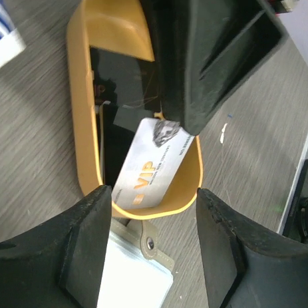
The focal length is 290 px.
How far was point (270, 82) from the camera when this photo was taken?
43.1 centimetres

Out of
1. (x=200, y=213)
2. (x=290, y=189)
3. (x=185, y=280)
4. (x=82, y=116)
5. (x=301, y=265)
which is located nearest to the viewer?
(x=301, y=265)

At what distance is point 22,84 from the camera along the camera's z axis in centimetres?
21.6

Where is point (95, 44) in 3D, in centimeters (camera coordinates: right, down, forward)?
(-5.1, -9.6, 25.3)

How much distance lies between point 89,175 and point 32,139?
5.1 centimetres

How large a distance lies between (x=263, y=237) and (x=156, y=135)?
140 mm

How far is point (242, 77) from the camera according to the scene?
0.576ft

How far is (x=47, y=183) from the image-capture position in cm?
21.4

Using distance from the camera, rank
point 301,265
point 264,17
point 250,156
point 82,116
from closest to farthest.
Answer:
point 301,265 → point 264,17 → point 82,116 → point 250,156

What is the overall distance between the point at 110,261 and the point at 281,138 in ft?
1.06

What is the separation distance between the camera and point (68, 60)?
22.7cm

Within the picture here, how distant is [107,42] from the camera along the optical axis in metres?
0.26

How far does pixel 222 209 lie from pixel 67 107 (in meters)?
0.17

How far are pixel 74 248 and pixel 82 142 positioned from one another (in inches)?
5.41

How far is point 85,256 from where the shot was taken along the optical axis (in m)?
0.09

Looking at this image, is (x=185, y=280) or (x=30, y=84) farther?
(x=185, y=280)

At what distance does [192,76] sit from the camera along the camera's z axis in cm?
16.2

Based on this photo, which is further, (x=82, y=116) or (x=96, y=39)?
(x=96, y=39)

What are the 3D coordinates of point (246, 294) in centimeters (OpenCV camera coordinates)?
(2.1, 3.2, 6.5)

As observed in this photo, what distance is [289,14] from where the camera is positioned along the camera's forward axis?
19.50 inches

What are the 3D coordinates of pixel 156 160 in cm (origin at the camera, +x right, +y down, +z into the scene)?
(0.2, 0.5, 22.4)

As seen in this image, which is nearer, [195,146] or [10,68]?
[10,68]

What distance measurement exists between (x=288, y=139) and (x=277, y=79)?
95mm
